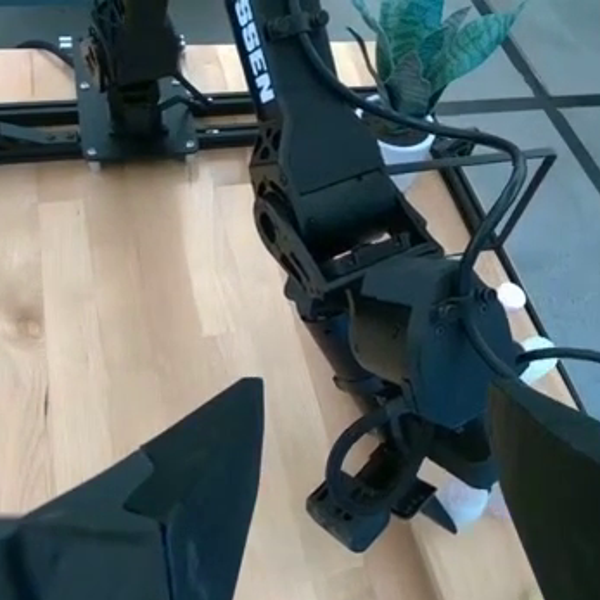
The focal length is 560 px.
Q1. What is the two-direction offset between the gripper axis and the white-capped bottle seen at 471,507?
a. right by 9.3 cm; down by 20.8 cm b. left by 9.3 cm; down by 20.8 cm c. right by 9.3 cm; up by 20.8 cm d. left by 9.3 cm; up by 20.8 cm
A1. a

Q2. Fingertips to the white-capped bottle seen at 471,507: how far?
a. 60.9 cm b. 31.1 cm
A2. b

